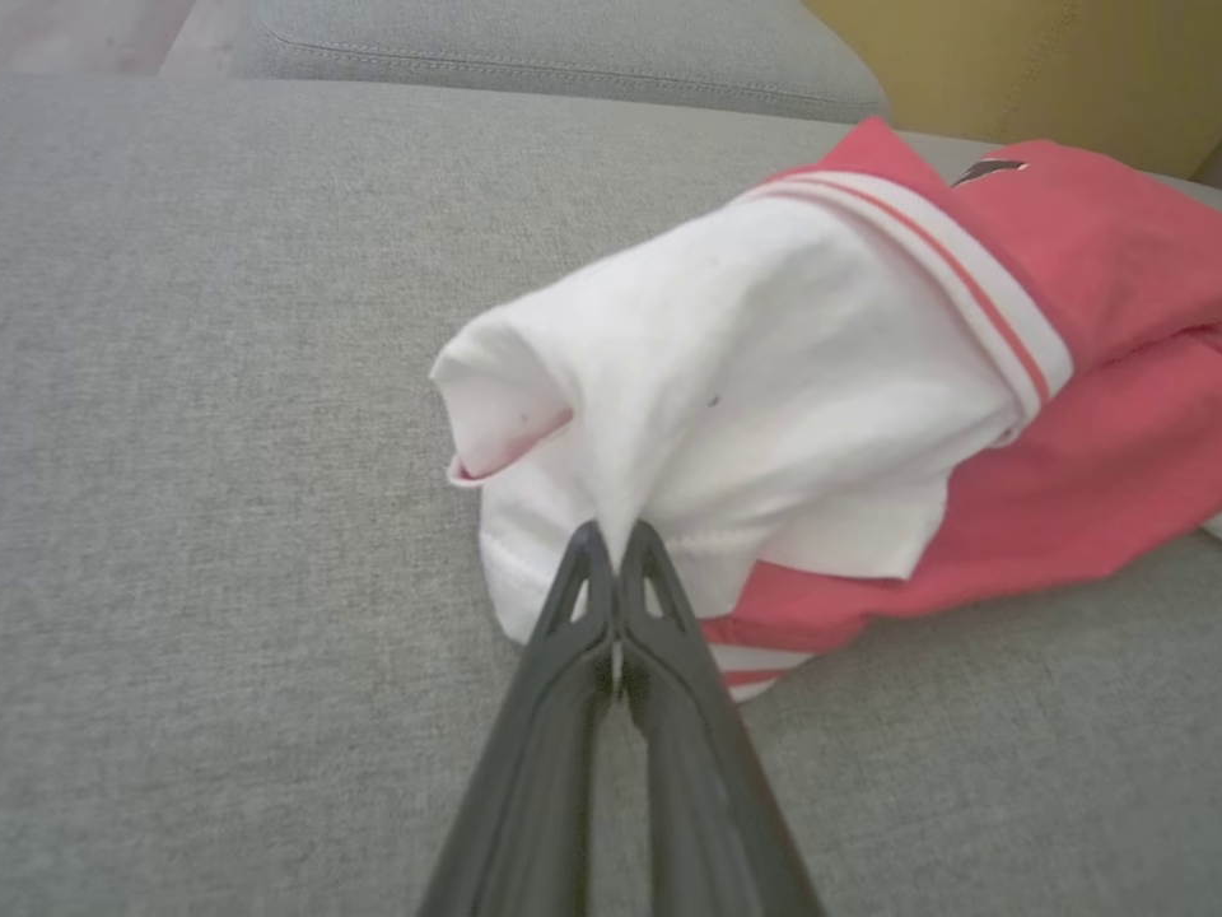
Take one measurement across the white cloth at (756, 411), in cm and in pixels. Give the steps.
Actual span ≈ 9.9 cm
Endpoints: (483, 504), (971, 338)
Apparent span = √((971 - 483)² + (504 - 338)²) = 515 px
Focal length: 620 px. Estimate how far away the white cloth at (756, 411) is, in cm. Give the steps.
Depth = focal length · actual span / apparent span = 620 · 9.9 / 515 = 11.9 cm
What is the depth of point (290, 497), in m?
0.136
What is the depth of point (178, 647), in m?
0.115
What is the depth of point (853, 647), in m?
0.140
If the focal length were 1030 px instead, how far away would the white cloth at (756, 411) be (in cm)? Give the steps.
Depth = focal length · actual span / apparent span = 1030 · 9.9 / 515 = 19.8 cm
